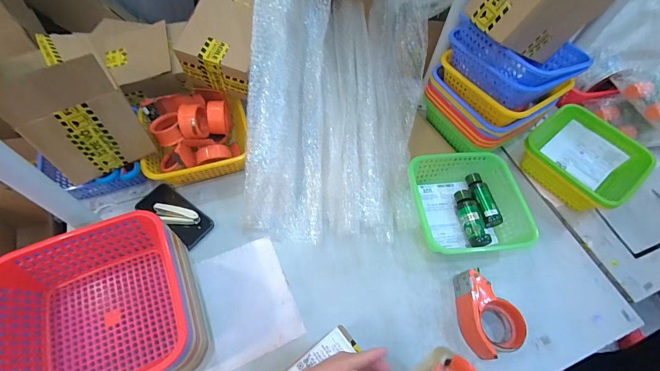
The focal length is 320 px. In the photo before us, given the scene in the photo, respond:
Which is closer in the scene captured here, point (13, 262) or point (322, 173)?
point (13, 262)

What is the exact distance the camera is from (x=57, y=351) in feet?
1.43

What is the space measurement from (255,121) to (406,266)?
421 millimetres

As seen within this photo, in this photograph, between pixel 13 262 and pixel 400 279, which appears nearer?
pixel 13 262

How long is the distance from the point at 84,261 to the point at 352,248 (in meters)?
0.46

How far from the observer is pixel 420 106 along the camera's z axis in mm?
881

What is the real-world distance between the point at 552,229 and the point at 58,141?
975 mm

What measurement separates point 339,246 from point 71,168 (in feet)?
1.69

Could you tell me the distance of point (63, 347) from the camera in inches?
17.29

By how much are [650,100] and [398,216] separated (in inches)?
25.96

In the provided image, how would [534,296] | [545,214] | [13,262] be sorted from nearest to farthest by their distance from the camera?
[13,262]
[534,296]
[545,214]

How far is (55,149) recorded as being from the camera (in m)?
0.53

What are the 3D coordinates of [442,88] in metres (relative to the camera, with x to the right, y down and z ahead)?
(0.253, -0.218, 0.715)

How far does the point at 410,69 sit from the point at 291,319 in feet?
1.92

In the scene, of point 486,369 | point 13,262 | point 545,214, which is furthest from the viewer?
point 545,214

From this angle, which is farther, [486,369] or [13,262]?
[486,369]

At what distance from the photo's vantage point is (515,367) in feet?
1.86

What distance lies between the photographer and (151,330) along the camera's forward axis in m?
0.46

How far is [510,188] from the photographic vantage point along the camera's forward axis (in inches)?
26.91

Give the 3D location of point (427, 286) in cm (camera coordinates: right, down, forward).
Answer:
(19.5, 20.4, 63.9)

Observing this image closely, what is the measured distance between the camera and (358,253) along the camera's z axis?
0.66 meters

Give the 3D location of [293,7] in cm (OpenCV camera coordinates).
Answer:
(-7.2, -35.7, 63.5)

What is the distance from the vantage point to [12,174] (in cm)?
41.2
